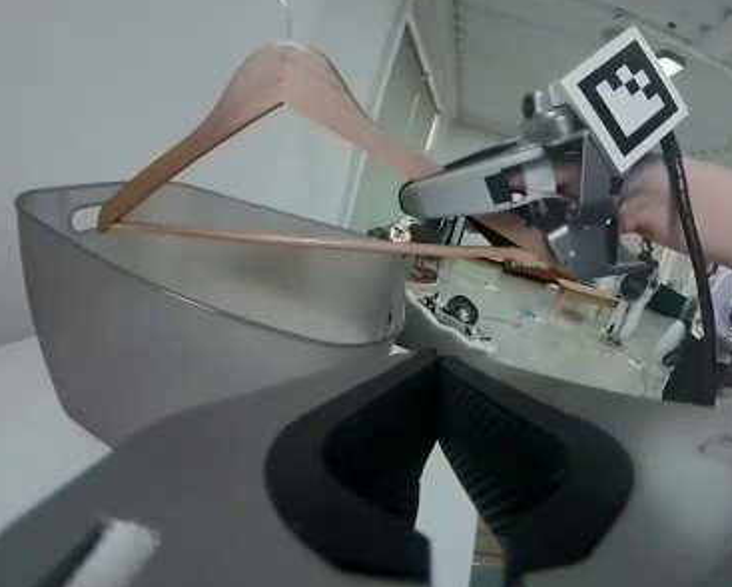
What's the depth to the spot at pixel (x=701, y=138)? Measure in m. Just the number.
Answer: 1.85
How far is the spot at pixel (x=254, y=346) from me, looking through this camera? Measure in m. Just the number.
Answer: 0.19
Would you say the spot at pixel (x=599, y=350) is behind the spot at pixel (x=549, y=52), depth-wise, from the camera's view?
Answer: yep
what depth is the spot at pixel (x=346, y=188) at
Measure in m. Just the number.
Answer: 1.76
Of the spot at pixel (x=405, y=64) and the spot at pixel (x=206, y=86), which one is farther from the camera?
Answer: spot at pixel (x=405, y=64)
